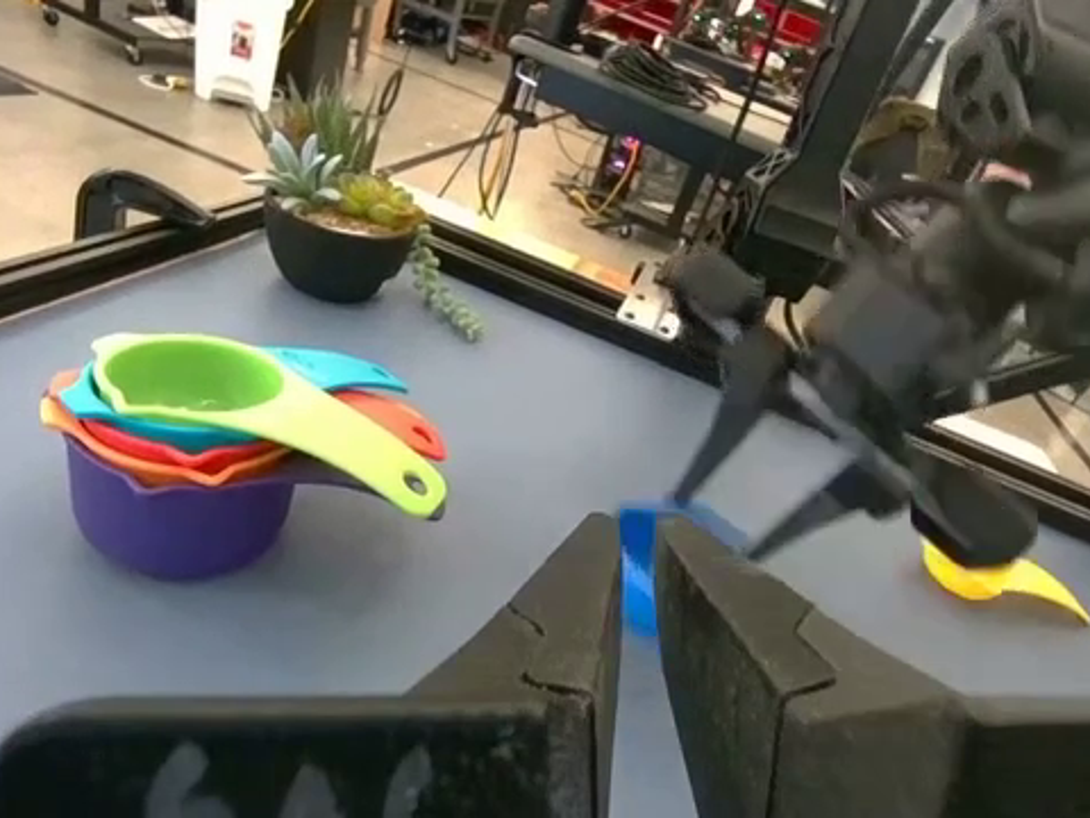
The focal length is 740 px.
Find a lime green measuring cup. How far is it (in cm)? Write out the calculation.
Position in the image: (185, 378)
Opposite edges: (94, 348), (433, 465)
Size in the image = sqrt((433 - 94)**2 + (465 - 348)**2) = 359 px
Physical size ~ 12.6 cm
Depth = focal length * physical size / size in the image = 740 * 12.6 / 359 = 26.0 cm
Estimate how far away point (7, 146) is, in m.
2.60
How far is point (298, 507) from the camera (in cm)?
33.3
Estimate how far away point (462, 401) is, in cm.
45.4
